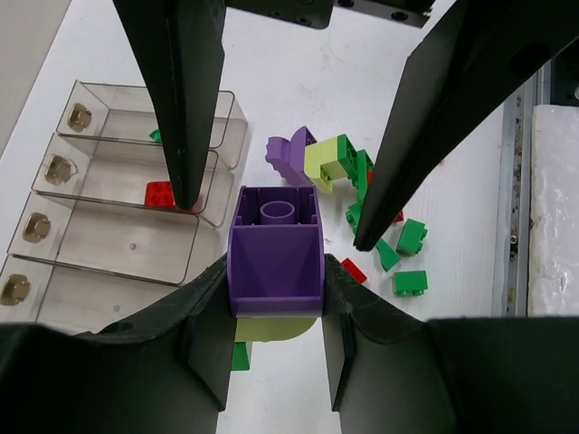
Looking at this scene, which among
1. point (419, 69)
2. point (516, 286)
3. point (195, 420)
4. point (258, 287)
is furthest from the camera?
point (516, 286)

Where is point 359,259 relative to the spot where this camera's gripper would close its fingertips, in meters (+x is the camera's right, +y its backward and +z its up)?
(0.083, -0.253, -0.026)

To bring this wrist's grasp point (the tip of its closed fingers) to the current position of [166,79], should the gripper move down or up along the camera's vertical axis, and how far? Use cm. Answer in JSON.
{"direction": "up", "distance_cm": 5.5}

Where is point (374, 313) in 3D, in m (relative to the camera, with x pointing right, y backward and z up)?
(0.019, -0.083, -0.021)

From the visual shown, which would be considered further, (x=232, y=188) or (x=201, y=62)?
(x=232, y=188)

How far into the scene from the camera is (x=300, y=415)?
1.199ft

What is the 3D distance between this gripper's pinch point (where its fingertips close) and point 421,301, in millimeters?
279

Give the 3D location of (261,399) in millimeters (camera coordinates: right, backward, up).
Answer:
(-33, -377, -190)

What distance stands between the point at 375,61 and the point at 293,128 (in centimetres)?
14.5

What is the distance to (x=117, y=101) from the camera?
0.50 m

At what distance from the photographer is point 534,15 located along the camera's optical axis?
72 mm

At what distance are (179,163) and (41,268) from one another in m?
0.45

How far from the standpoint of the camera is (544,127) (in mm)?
404

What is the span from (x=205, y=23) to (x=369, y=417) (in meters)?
0.11

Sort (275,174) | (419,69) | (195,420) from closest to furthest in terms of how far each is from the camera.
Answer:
(195,420) → (419,69) → (275,174)

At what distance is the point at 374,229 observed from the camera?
0.12 metres

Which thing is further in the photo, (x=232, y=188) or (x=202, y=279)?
(x=232, y=188)

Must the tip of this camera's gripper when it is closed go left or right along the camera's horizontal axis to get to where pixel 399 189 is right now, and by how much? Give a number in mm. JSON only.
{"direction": "right", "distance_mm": 39}

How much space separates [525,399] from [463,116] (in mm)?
79

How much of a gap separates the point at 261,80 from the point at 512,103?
32.2cm

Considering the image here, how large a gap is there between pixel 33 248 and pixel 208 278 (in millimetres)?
442

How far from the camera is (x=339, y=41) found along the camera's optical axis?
493 millimetres

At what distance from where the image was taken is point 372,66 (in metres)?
0.47

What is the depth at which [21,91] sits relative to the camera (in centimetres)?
55.0

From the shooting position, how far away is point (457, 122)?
9.2cm

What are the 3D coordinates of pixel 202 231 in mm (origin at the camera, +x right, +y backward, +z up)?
(-100, -394, -10)

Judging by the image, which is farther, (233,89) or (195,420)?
(233,89)
